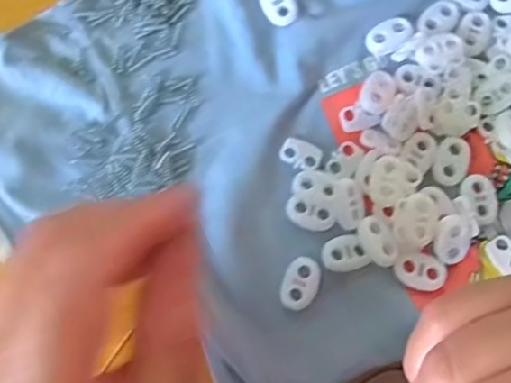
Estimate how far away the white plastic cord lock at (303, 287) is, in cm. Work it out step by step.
Edge pixels: (300, 256), (300, 310)
Real size: about 2.3 cm
Size in pixels = 310 - 256 = 54 px
Focal length: about 580 px
Distance = focal length * real size / size in pixels = 580 * 2.3 / 54 = 24.7 cm
